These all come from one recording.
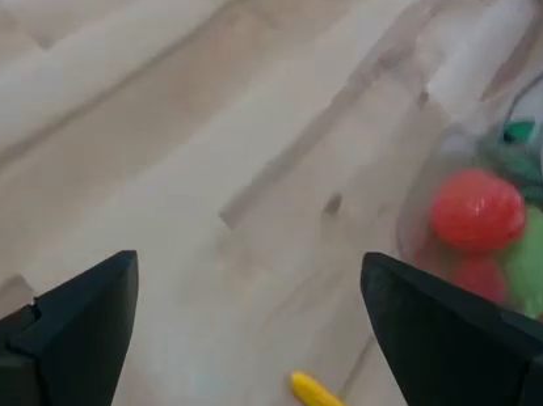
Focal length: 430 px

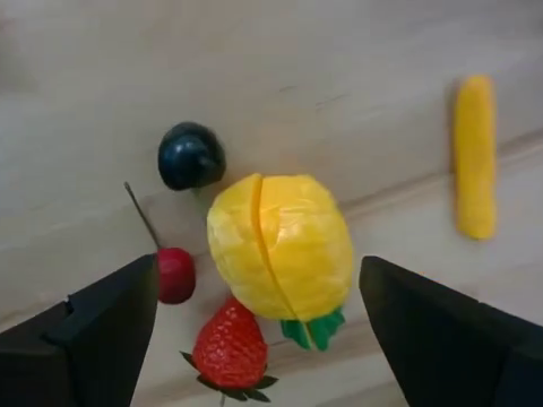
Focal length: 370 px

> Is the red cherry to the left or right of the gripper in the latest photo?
Left.
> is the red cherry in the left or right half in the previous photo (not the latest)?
Right.
